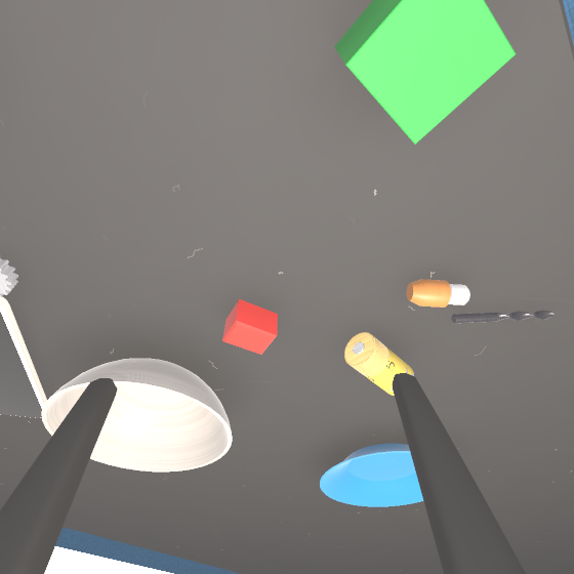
### What is the true 3D distance from the spot at <437, 223> to the plug at <437, 293>? Reply in plain English.
The vector from the spot at <437, 223> to the plug at <437, 293> has a length of 4.1 centimeters.

### For this image, determine the depth of the bowl at <151, 416>. Reply in plain English.
Seen from the camera, the bowl at <151, 416> lies at a depth of 31.7 centimeters.

### Camera distance of the plate at <374, 478>? Reply in plain English.
The plate at <374, 478> lies at roughly 41.4 centimeters from the camera.

### How far into the scene is the plug at <437, 293>, counting from the camera? Reply in plain English.
The plug at <437, 293> is at a depth of 21.3 centimeters.

### Is the block at <250, 327> in front of the spot at <105, 129>, as seen from the camera?
No

### Work out how far the block at <250, 327> is from the bowl at <151, 416>. Reply in plain English.
Measured point to point, the block at <250, 327> and the bowl at <151, 416> are 16.1 centimeters apart.

### Please verify whether the lens is less than 60 centimeters from the battery at <374, 361>.
Yes

